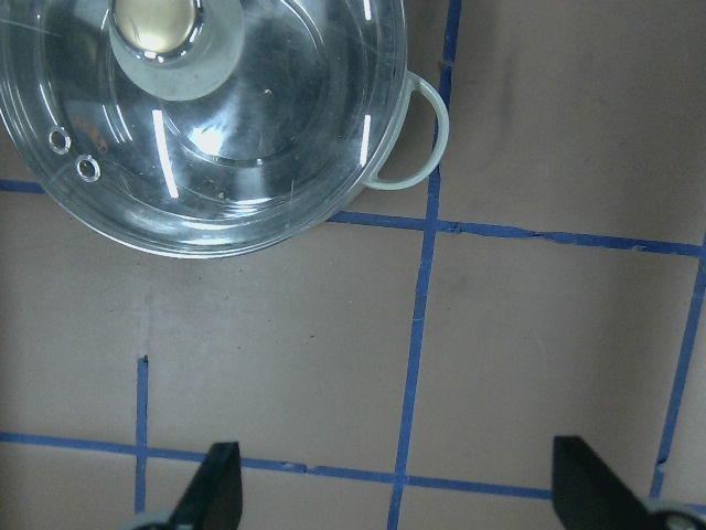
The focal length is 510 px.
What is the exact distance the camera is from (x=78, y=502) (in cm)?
49.6

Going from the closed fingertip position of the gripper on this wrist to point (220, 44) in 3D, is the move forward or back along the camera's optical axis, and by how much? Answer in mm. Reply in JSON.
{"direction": "forward", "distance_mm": 95}

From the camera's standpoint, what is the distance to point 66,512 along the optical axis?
0.50 metres

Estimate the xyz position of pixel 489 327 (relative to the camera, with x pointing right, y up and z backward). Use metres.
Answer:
(0.115, -0.058, -0.451)

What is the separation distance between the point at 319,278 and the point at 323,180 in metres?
0.15

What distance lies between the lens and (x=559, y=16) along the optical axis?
1.334ft

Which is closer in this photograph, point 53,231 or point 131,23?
point 131,23

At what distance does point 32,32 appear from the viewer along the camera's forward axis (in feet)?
1.02

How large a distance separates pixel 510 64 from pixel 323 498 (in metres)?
0.42

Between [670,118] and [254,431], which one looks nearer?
[670,118]

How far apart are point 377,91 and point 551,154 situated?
0.19 m

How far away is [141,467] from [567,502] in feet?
1.50

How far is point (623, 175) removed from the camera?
42.5cm

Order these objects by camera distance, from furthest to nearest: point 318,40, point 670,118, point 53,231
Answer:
point 53,231
point 670,118
point 318,40

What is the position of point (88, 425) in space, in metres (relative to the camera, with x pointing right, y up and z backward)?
(-0.257, -0.155, -0.482)

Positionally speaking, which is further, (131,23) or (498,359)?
(498,359)

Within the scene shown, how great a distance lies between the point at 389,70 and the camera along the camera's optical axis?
0.980 feet

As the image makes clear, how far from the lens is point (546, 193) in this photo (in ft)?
1.41

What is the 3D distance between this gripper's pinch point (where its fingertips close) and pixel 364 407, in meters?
0.32

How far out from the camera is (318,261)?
44.7 cm

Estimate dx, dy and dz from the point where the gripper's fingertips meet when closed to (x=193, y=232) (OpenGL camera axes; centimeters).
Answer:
(-11.6, 7.8, -16.2)

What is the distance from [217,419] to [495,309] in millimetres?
274

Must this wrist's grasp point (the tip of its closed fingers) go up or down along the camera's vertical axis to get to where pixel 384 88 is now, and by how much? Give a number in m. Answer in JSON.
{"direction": "up", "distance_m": 0.162}

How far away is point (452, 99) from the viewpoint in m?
0.42

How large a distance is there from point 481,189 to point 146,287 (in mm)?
308

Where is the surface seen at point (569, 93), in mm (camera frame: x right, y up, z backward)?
(172, 138, -416)

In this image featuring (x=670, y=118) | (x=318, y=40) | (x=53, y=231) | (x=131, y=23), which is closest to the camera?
(x=131, y=23)
